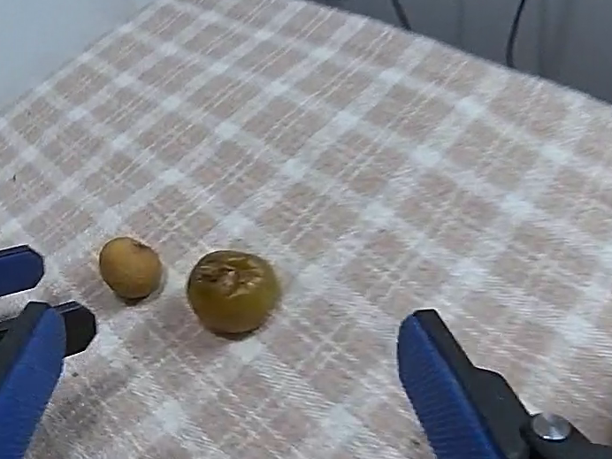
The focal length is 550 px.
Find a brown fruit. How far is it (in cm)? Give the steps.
Location: (233, 290)
Edges: (187, 292), (279, 292)
Apparent size = 279 - 187 = 92 px
True size: about 3.5 cm
Depth = focal length * true size / apparent size = 550 * 3.5 / 92 = 20.9 cm
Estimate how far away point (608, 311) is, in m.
0.163
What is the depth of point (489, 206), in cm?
21.1
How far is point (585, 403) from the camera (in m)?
0.145
